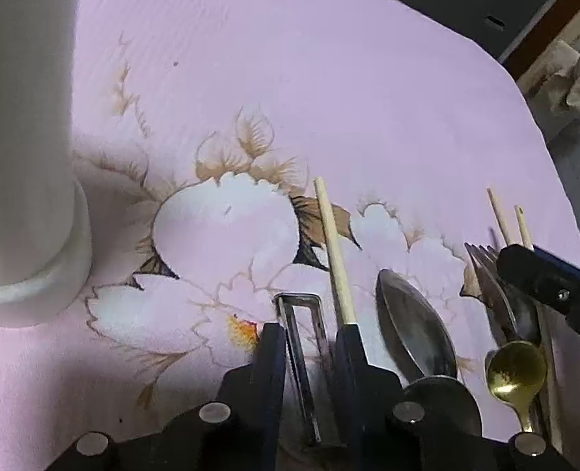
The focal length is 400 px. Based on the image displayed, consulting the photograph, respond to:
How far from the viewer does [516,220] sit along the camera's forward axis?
8.86 inches

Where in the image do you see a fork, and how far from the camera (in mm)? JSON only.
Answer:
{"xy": [495, 295], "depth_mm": 182}

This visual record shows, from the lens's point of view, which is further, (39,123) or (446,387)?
(446,387)

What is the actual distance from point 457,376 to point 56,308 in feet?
0.493

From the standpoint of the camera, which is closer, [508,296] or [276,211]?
[276,211]

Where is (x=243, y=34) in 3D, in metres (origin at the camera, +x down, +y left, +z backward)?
(-0.113, 0.027, -0.204)

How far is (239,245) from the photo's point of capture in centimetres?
14.2

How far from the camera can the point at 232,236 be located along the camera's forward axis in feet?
0.468

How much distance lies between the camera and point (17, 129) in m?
0.056

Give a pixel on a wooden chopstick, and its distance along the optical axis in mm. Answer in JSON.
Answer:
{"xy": [336, 250], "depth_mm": 152}

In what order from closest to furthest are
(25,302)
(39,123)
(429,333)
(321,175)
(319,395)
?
(39,123), (25,302), (319,395), (429,333), (321,175)

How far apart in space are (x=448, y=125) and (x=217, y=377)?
214 millimetres

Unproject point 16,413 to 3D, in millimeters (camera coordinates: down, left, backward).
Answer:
(52, 81, -89)

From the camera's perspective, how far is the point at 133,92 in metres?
0.158

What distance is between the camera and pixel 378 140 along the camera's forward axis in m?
0.204

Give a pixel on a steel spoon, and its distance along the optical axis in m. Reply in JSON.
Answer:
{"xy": [414, 334], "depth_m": 0.145}

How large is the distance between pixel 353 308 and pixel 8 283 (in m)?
0.114

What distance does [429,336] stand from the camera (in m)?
0.148

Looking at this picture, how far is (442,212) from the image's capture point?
0.647ft

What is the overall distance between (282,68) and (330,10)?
9.7 centimetres

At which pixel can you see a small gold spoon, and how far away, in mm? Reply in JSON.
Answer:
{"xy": [515, 370], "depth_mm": 149}

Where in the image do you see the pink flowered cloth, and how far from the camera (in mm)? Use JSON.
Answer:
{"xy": [316, 54], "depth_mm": 222}

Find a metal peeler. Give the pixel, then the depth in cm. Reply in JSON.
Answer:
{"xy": [300, 311], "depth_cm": 13.8}
